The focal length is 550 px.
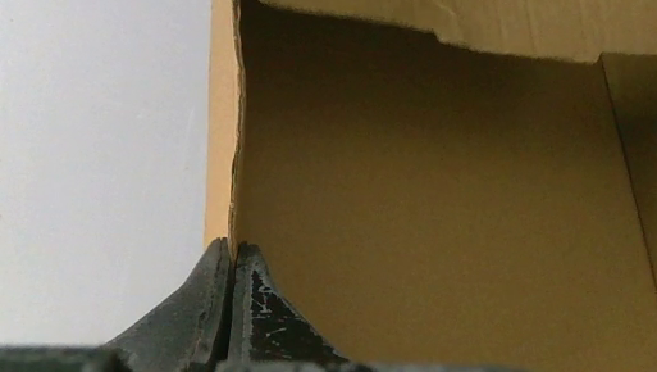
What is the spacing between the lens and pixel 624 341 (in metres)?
0.227

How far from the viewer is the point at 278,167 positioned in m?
0.203

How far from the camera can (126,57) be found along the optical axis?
0.505 m

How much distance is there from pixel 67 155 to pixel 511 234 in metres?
0.440

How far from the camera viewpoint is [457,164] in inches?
8.87

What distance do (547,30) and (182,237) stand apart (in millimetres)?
482

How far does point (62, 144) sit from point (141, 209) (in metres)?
0.106

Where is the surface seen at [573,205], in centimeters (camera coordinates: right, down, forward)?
(9.8, 0.8, 23.6)

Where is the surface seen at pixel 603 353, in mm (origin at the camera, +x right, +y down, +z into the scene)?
(104, 64, 224)

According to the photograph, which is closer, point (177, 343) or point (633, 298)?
point (177, 343)

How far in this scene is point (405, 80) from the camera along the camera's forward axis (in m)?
0.226

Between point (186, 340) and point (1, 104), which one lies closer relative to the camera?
point (186, 340)

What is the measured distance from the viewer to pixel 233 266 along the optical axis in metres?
0.119

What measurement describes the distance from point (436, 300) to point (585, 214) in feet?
0.250

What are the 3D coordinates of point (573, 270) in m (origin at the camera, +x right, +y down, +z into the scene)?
(0.095, 0.033, 0.229)

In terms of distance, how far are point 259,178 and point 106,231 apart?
16.48 inches

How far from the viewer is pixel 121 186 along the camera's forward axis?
0.549 m

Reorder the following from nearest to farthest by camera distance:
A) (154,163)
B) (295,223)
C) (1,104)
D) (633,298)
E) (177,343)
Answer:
(177,343) → (295,223) → (633,298) → (1,104) → (154,163)

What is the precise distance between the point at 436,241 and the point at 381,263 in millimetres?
24

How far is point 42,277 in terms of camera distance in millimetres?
549

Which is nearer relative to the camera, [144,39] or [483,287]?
[483,287]

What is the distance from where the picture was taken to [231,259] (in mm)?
123

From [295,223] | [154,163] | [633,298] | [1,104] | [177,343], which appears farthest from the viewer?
[154,163]
